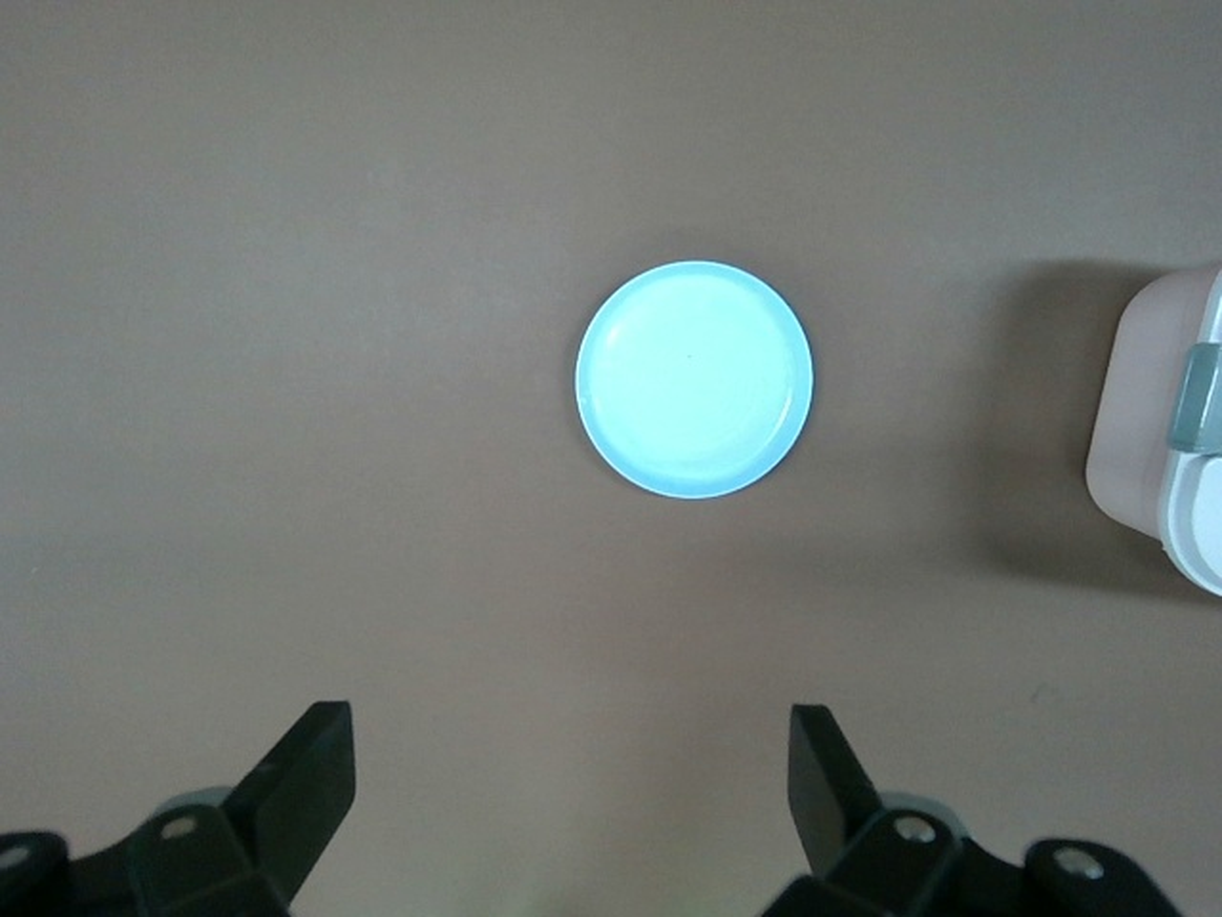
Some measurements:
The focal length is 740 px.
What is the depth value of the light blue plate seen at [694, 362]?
I'd say 23.4 in.
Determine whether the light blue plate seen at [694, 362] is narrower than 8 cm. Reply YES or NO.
NO
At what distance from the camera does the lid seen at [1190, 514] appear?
17.5 in.
